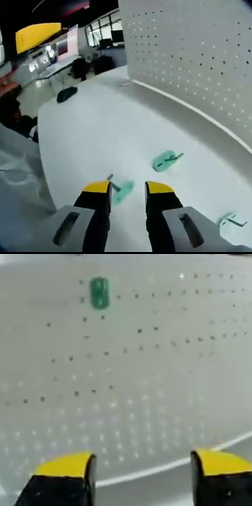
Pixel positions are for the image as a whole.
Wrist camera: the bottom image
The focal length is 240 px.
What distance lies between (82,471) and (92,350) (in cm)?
25.2

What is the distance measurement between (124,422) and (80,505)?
30.3cm

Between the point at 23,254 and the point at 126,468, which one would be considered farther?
the point at 23,254

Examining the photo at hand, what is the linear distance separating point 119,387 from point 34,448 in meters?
0.167

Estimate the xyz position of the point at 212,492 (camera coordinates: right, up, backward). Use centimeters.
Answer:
(2.8, -4.0, -7.2)

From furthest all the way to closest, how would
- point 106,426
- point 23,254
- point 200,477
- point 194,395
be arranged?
1. point 23,254
2. point 194,395
3. point 106,426
4. point 200,477

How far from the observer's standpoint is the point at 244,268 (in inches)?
14.21

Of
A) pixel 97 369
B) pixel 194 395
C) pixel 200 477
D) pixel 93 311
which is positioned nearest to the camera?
pixel 200 477

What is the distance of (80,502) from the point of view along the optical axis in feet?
0.245

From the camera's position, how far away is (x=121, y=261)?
1.009ft

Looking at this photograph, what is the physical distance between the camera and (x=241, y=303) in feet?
1.237

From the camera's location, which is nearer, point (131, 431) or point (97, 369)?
point (97, 369)

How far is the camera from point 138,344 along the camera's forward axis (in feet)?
1.140

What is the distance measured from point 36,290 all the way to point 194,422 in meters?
0.333

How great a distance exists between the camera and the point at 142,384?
0.365 metres

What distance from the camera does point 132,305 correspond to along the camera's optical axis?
0.329 metres

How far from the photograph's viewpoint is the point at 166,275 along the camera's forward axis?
33.0cm

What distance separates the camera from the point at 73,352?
12.85 inches

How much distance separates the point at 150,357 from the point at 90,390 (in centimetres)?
10.1

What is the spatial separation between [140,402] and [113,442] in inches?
3.15

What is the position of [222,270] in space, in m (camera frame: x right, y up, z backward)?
(0.164, 0.182, -0.351)

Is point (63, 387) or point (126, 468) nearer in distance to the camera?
point (63, 387)

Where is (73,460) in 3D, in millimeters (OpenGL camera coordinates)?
(-24, -37, -104)
